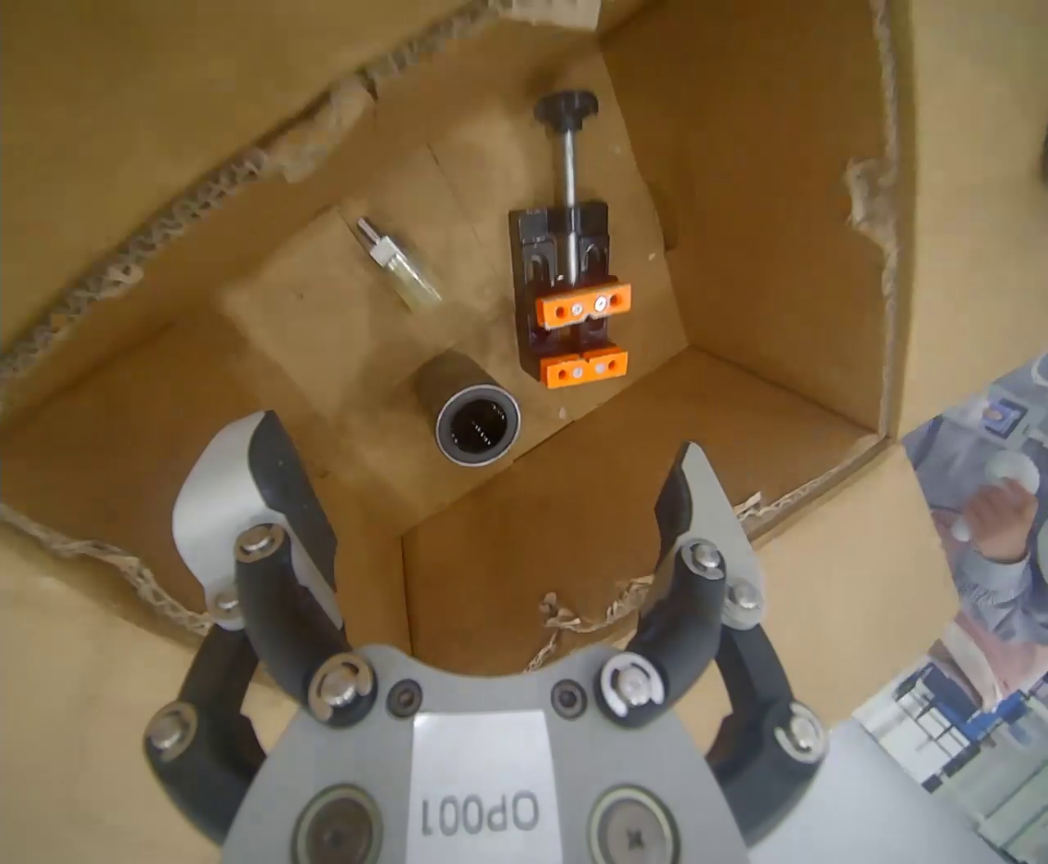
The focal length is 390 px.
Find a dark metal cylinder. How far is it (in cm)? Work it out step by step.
Location: (475, 412)
Edges: (434, 424), (504, 389)
Apparent span = √((504 − 434)² + (424 − 389)²) = 78 px
Physical span ≈ 4.4 cm
Distance from the camera = focal length × physical span / apparent span = 390 × 4.4 / 78 = 22.0 cm
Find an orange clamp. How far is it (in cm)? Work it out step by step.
Location: (598, 301)
Edges: (537, 315), (631, 293)
Apparent span = √((631 − 537)² + (315 − 293)²) = 97 px
Physical span ≈ 5.9 cm
Distance from the camera = focal length × physical span / apparent span = 390 × 5.9 / 97 = 23.7 cm
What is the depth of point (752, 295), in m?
0.226
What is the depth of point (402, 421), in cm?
28.6
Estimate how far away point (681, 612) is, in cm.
7.5
